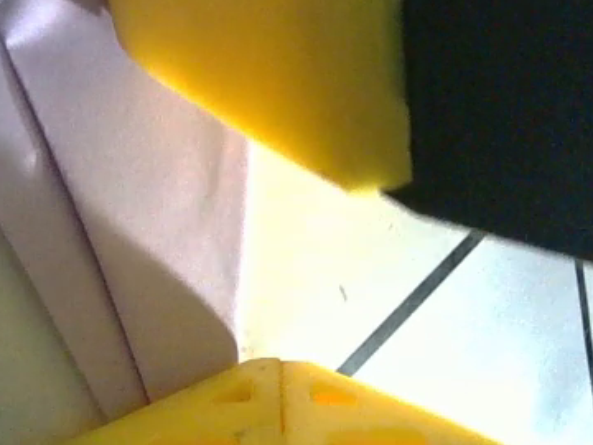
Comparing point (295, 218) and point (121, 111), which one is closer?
point (121, 111)

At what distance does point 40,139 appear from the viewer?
68 mm

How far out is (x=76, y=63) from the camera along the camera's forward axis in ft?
0.225

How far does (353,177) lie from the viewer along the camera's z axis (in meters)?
0.051

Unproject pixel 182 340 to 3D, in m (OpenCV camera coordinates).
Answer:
(-0.015, 0.015, 0.086)

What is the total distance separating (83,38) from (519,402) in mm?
133

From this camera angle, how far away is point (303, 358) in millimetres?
104

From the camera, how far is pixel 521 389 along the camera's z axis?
6.26 inches

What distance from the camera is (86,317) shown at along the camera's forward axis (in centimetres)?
7.6

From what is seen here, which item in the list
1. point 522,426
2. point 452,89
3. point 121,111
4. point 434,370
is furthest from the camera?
point 522,426

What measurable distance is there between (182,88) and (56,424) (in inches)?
1.65

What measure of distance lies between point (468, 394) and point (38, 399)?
95mm

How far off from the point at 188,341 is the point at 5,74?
0.041 meters

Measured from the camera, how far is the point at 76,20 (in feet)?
0.222

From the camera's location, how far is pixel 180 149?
0.263ft

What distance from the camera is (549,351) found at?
6.55 inches

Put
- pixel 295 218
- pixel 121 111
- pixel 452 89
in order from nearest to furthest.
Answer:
pixel 452 89
pixel 121 111
pixel 295 218

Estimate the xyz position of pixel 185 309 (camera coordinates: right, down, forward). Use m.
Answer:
(-0.015, 0.011, 0.086)

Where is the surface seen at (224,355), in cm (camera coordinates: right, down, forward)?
(-1.0, 1.8, 9.2)

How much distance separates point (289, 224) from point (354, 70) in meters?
0.051

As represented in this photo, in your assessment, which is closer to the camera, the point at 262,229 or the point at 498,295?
the point at 262,229

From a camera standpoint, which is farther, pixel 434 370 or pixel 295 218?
pixel 434 370
